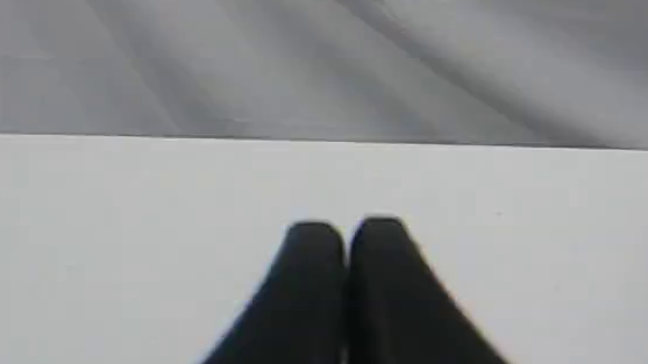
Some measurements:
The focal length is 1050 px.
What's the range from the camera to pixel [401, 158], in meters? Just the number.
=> 0.70
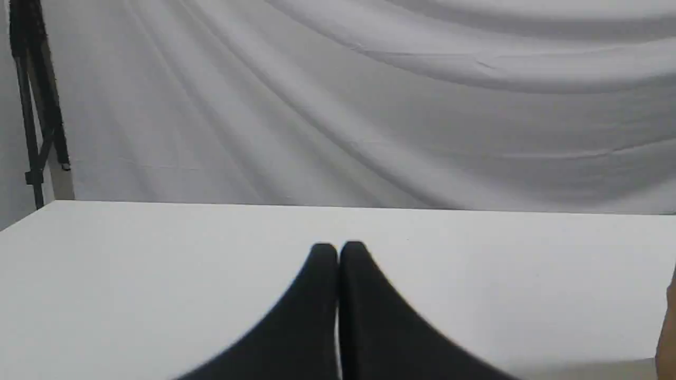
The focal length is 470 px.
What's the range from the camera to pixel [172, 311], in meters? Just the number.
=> 0.49
